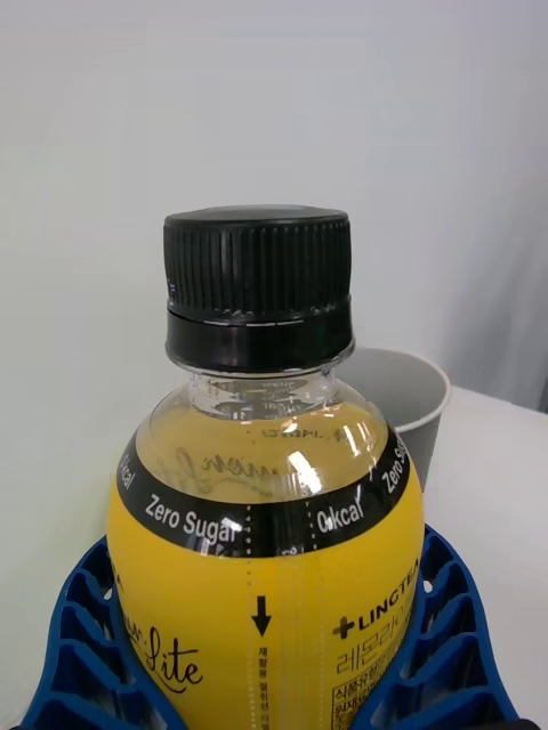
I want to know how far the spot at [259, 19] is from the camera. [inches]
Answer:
Approx. 17.3 inches.
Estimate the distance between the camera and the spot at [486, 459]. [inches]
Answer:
Approx. 29.5 inches.
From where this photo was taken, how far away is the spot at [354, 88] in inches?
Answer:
Approx. 21.6 inches.
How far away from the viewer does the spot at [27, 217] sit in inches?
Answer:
Approx. 13.4 inches.
